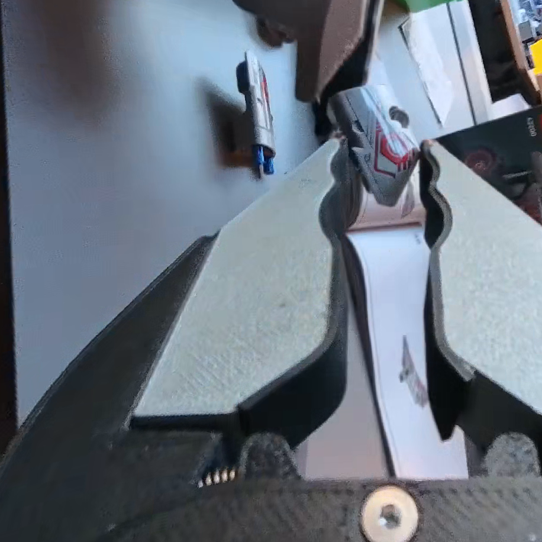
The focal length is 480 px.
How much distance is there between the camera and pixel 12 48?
15.5 centimetres

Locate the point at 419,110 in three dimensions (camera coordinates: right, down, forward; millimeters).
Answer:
(148, -161, 431)

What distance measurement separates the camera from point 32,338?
0.151m

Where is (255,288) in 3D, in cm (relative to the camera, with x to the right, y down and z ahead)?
(-0.1, 0.2, 8.8)

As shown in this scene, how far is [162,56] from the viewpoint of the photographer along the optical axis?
7.74 inches

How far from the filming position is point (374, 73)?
13.81 inches

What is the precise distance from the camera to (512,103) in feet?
11.414

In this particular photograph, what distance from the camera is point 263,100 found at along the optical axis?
0.708 feet

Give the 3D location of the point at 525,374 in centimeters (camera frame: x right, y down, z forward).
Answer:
(3.7, 1.5, 6.5)

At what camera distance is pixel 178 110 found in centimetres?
19.9

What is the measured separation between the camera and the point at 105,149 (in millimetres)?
173

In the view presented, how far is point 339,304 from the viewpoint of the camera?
0.081m
